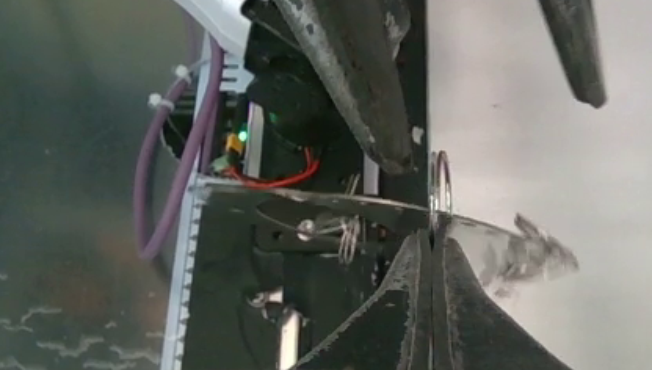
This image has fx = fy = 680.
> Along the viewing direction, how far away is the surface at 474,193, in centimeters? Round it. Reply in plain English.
The surface at 474,193 lies at roughly 46 cm from the camera.
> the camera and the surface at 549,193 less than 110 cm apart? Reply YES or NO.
YES.
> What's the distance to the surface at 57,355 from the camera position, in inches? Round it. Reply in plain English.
The surface at 57,355 is at a depth of 17 in.
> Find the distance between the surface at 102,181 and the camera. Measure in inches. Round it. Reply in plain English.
The surface at 102,181 is at a depth of 19 in.
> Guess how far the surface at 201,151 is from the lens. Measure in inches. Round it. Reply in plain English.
The z-distance from the camera to the surface at 201,151 is 19 in.
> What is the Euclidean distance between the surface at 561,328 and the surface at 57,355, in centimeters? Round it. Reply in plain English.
The segment joining the surface at 561,328 and the surface at 57,355 has a length of 31 cm.
